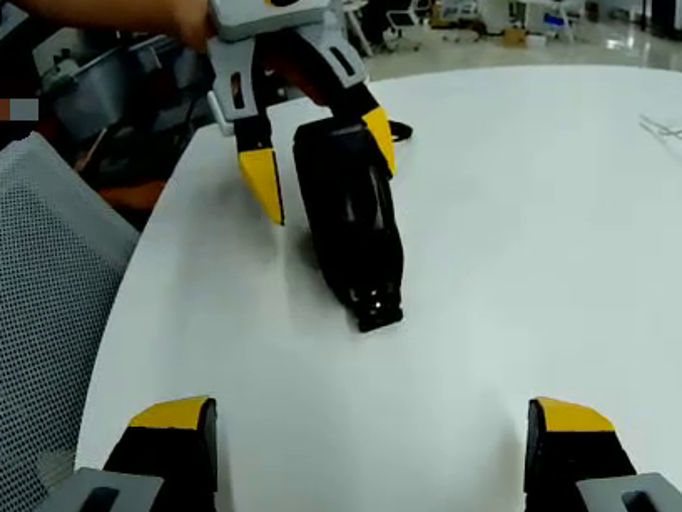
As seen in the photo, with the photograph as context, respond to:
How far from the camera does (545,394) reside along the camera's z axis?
129 millimetres

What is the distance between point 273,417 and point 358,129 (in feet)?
0.501

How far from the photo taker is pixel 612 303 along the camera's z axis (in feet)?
0.483

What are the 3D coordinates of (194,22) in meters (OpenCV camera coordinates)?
(-0.120, -0.178, 0.216)

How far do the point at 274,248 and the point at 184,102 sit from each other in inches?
43.63

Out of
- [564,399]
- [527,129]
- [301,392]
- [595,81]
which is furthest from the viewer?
[595,81]

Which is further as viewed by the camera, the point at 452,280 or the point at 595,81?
the point at 595,81

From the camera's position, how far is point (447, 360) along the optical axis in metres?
0.156

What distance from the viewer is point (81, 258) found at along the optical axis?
260mm

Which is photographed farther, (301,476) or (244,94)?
(244,94)

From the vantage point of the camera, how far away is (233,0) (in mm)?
162

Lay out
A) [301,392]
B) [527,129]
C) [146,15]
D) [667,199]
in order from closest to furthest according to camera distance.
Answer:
[301,392] → [667,199] → [146,15] → [527,129]

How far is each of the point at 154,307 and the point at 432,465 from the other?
0.209 meters

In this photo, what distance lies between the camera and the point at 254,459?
0.137 metres

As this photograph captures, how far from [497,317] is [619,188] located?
16.1 cm

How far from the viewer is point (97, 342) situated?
9.56 inches

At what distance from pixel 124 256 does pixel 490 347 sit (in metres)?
0.328

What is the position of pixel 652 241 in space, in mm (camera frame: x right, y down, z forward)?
(202, -4, 165)

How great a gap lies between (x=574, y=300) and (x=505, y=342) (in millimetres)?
47

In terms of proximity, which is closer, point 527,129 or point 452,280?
point 452,280

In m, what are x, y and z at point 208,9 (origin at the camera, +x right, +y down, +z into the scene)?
(-0.106, -0.182, 0.206)

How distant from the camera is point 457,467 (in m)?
0.118

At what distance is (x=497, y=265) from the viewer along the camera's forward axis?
194mm
